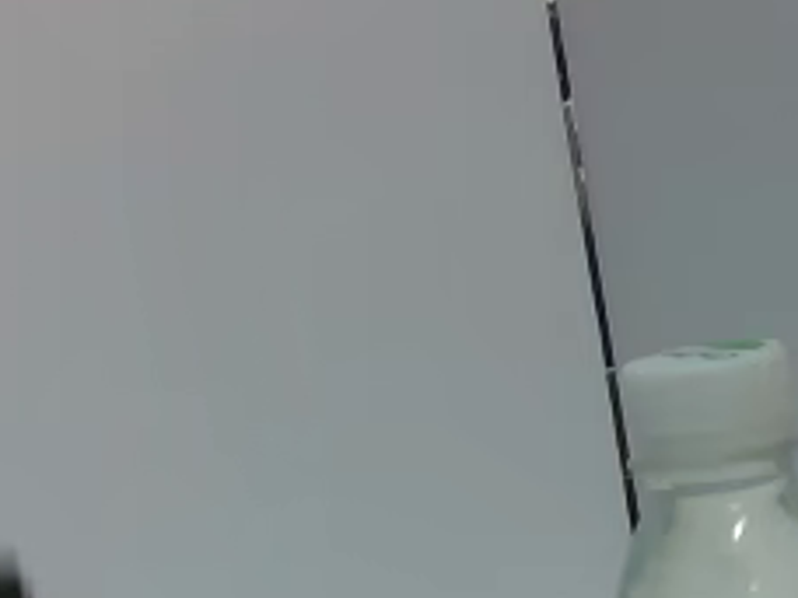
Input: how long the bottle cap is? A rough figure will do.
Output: About 3 centimeters, I think.
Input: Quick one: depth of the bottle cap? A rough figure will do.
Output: 37 centimeters, roughly.
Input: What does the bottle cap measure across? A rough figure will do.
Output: I'd say 2 centimeters.
